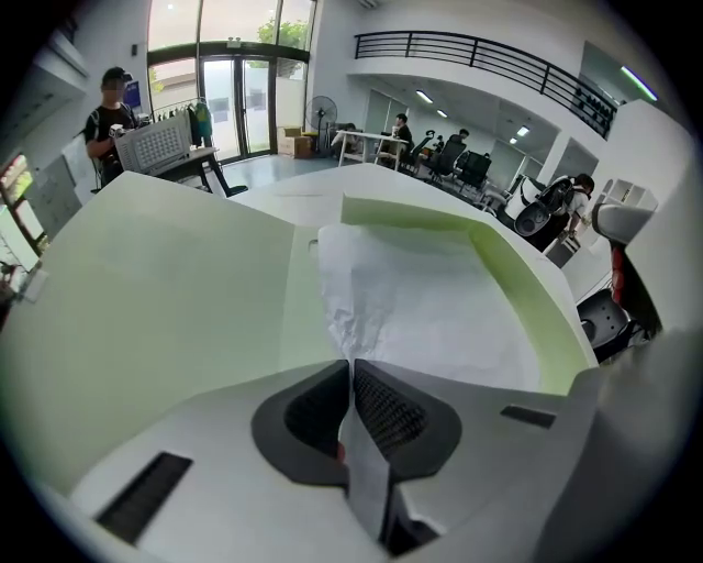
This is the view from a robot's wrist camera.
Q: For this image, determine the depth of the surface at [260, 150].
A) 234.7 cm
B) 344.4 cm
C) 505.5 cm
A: B
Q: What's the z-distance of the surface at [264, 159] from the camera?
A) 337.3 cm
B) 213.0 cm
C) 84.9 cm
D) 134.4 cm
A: A
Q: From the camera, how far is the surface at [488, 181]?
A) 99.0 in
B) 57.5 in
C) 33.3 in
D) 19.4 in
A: A
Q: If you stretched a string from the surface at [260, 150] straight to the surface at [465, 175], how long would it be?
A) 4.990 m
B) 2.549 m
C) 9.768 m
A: A
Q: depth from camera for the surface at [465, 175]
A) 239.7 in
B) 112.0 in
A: B
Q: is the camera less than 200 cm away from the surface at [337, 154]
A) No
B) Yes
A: A
